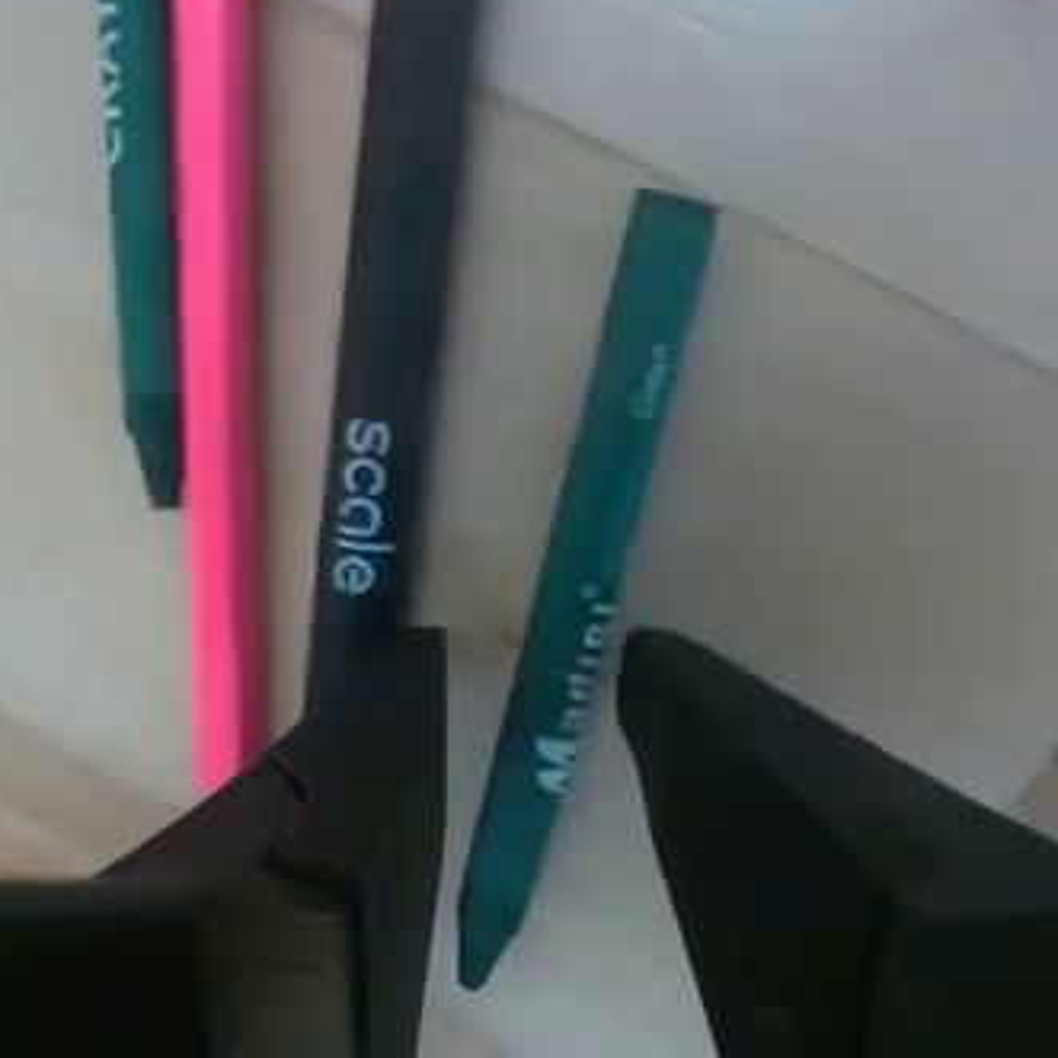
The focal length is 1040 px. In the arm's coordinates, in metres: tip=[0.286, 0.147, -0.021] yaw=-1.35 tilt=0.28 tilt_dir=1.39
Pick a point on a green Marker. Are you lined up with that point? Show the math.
Green Marker: at (583, 576)
Spot straight below the gripper: (551, 667)
Error right in the picture ~ 0.004 m
Error up in the picture ~ 0.012 m
Picture right, in the arm's axes = (cos(yaw), sin(yaw)) = (cos(-1.35), sin(-1.35)) = (0.219, -0.976)
Picture up, in the arm's axes = (-sin(yaw), cos(yaw)) = (0.976, 0.219)
Move = error right * picture right + error up * picture up = 0.004 * (0.219, -0.976) + 0.012 * (0.976, 0.219) = (0.013, -0.001) m
New position = tip + move = (0.286, 0.147) + (0.013, -0.001) = (0.299, 0.146) m
Distance to move = sqrt(0.013**2 + (-0.001)**2) = 0.013 m
Lined up (within 0.02 m)? 0.013 < 0.02, so yes
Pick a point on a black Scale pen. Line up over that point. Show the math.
Black Scale pen: at (394, 289)
Spot straight below the gripper: (551, 667)
Error right in the picture ~ -0.014 m
Error up in the picture ~ 0.039 m
Picture right, in the arm's axes = (cos(yaw), sin(yaw)) = (cos(-1.35), sin(-1.35)) = (0.219, -0.976)
Picture up, in the arm's axes = (-sin(yaw), cos(yaw)) = (0.976, 0.219)
Move = error right * picture right + error up * picture up = -0.014 * (0.219, -0.976) + 0.039 * (0.976, 0.219) = (0.035, 0.022) m
New position = tip + move = (0.286, 0.147) + (0.035, 0.022) = (0.321, 0.169) m
Distance to move = sqrt(0.035**2 + 0.022**2) = 0.041 m
Lined up to begin with (within 0.02 m)? 0.041 >= 0.02, so no
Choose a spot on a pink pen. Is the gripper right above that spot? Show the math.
Pink pen: at (212, 324)
Spot straight below the gripper: (551, 667)
Error right in the picture ~ -0.033 m
Error up in the picture ~ 0.035 m
Picture right, in the arm's axes = (cos(yaw), sin(yaw)) = (cos(-1.35), sin(-1.35)) = (0.219, -0.976)
Picture up, in the arm's axes = (-sin(yaw), cos(yaw)) = (0.976, 0.219)
Move = error right * picture right + error up * picture up = -0.033 * (0.219, -0.976) + 0.035 * (0.976, 0.219) = (0.027, 0.040) m
New position = tip + move = (0.286, 0.147) + (0.027, 0.040) = (0.313, 0.187) m
Distance to move = sqrt(0.027**2 + 0.040**2) = 0.048 m
Lined up (within 0.02 m)? 0.048 >= 0.02, so no
